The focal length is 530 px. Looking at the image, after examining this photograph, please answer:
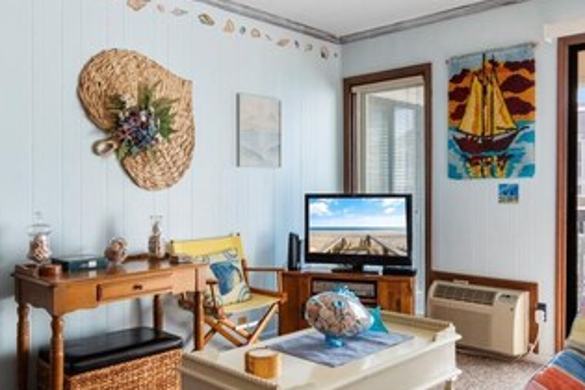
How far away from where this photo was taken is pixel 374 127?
4.69 meters

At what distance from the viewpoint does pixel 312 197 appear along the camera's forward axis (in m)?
3.90

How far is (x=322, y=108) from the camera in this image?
4.49 meters

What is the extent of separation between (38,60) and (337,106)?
2.50m

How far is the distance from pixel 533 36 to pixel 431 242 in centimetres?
162

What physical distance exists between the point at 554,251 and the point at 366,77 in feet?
6.65

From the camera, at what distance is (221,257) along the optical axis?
356 cm

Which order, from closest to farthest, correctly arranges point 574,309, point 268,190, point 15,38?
point 15,38, point 574,309, point 268,190

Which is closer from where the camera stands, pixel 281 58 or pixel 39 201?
pixel 39 201

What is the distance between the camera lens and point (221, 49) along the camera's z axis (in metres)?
3.74

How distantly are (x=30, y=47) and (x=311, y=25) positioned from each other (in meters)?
2.20

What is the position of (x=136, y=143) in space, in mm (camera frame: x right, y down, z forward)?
(-934, -310, 3185)

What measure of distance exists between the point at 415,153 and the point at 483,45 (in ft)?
3.36

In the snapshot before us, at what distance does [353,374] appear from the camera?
5.51ft

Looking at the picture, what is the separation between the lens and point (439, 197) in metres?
4.00

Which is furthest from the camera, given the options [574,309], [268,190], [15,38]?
[268,190]

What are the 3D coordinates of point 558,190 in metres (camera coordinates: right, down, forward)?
(1.73, -0.03, 3.41)

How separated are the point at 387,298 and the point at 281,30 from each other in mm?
2197

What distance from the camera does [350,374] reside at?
1676mm

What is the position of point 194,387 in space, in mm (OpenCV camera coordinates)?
(-315, 617, 1720)

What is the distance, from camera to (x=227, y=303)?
338cm

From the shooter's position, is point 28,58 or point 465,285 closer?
point 28,58

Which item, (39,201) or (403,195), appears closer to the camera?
(39,201)
